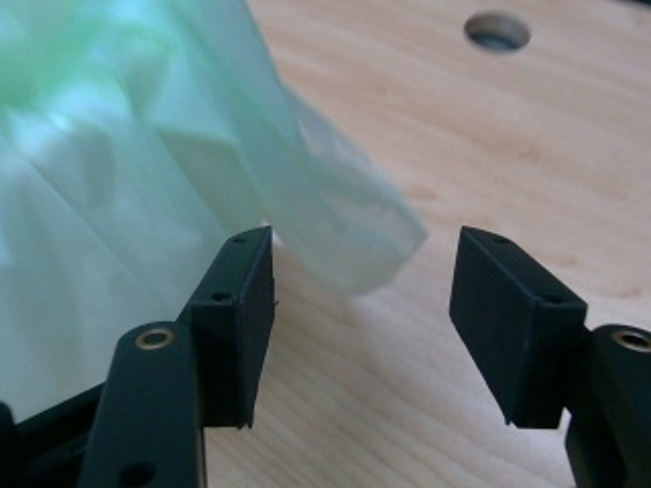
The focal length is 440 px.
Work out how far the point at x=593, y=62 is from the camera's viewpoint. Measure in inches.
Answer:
Approximately 12.6 in
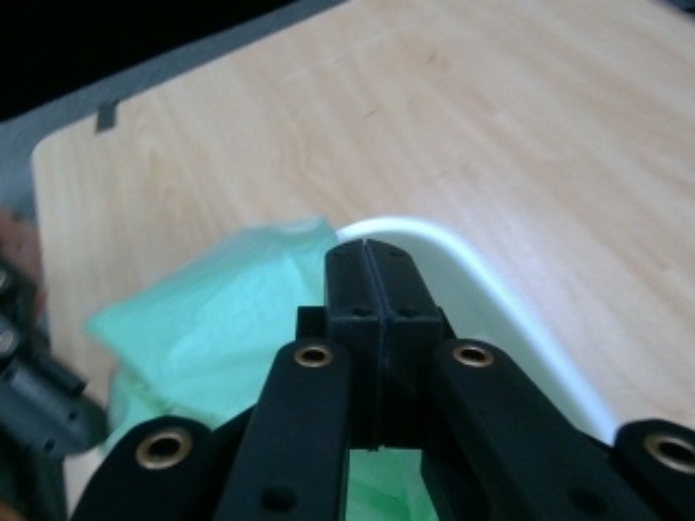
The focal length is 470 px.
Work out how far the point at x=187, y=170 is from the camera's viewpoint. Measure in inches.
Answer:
Approximately 16.6 in
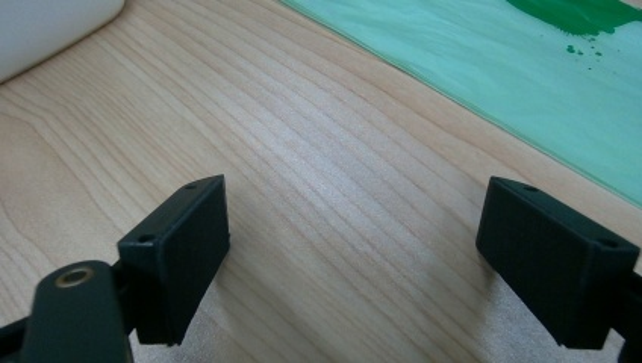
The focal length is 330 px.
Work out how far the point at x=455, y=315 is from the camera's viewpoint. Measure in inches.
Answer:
Approximately 3.6 in
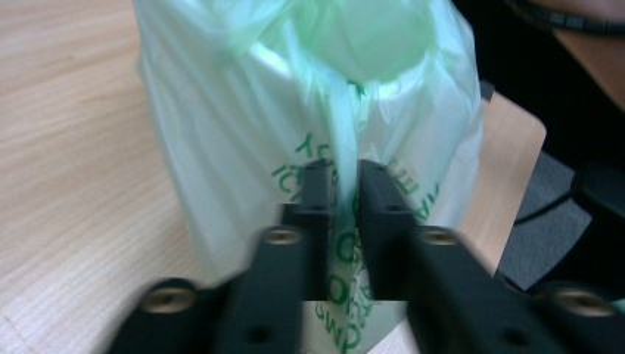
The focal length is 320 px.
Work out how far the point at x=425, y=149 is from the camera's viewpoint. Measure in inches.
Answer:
Approximately 5.5 in
